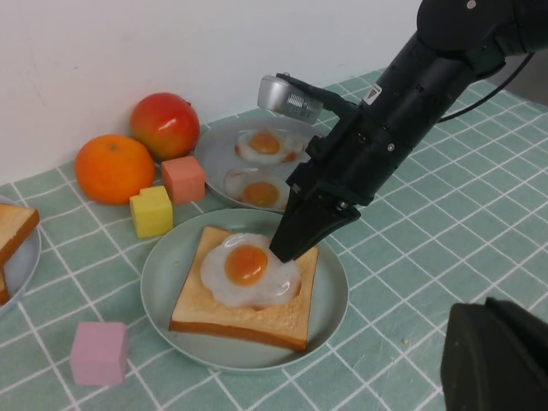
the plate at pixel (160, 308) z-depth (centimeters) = 44.3
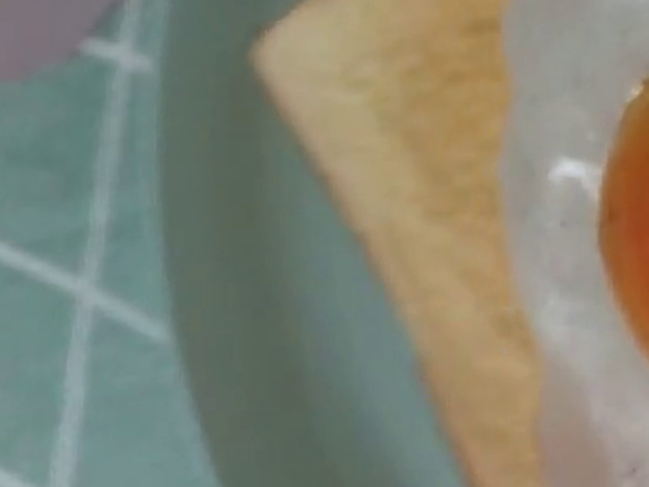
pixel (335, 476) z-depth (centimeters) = 21.3
